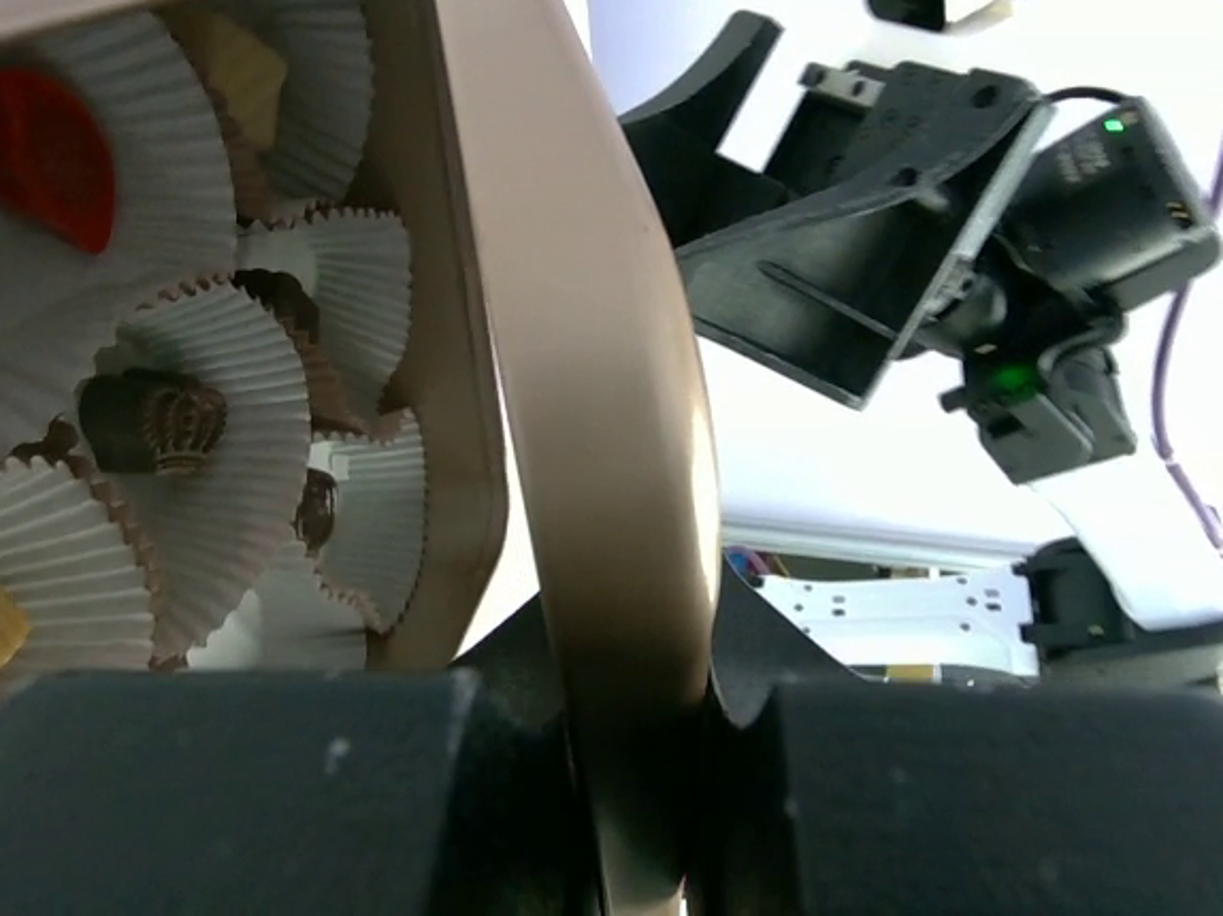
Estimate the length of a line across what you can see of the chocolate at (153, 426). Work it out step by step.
Actual span ≈ 2.2 cm
Edge pixels: (153, 371), (153, 473)
Span in pixels = 473 − 371 = 102 px
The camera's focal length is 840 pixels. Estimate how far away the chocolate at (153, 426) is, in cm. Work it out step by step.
Distance = focal length × actual span / span in pixels = 840 × 2.2 / 102 = 18.1 cm
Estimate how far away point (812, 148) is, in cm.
30.8
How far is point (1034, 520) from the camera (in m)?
0.95
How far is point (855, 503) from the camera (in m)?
0.98
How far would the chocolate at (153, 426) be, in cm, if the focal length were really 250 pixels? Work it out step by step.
Distance = focal length × actual span / span in pixels = 250 × 2.2 / 102 = 5.4 cm
